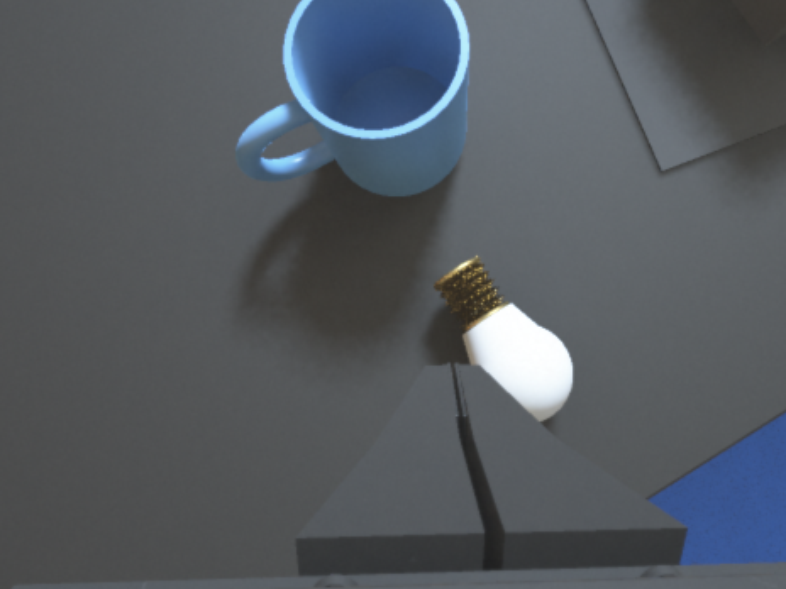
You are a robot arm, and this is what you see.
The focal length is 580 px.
TCP correction for the mug: 1.0in left, then 2.0in up
fingertip move to the spot at pixel (x=773, y=2): 6.4in right, then 3.4in up, then 7.4in forward
jaw tip to the bulb distance: 4.9in
lateral correction for the spot at pixel (x=678, y=200): right
end effector to the mug axial: 8.3in
